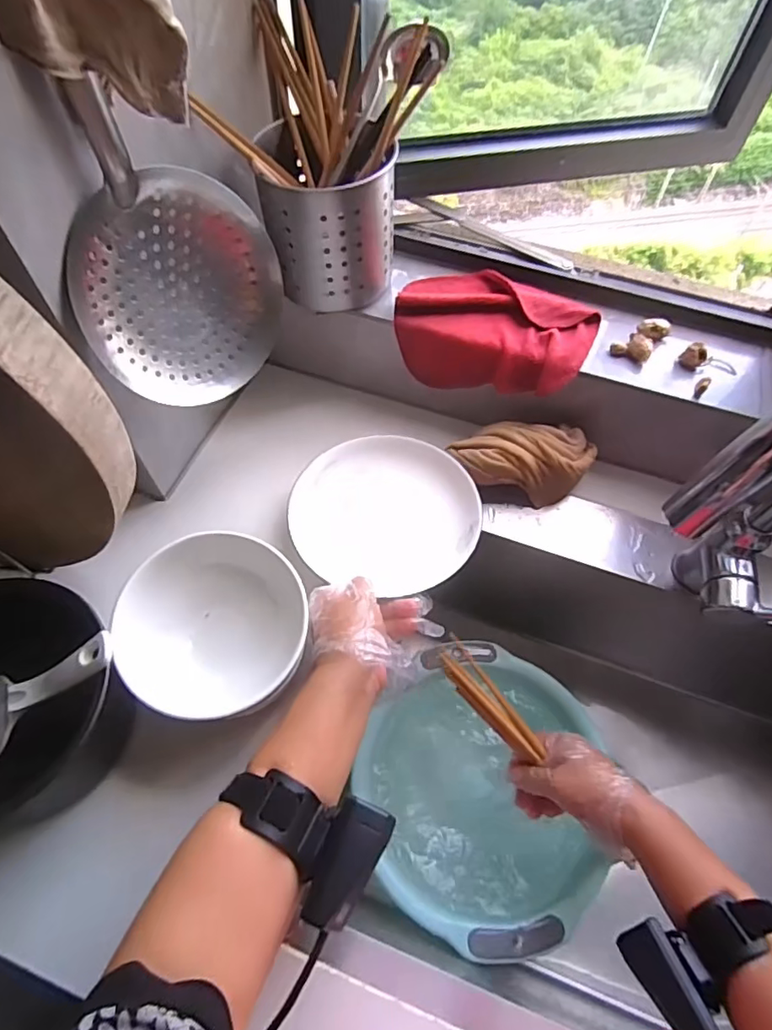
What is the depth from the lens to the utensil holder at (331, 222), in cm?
52.3
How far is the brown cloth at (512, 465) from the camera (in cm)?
56.0
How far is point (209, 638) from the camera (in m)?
0.385
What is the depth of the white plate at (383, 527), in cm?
52.9
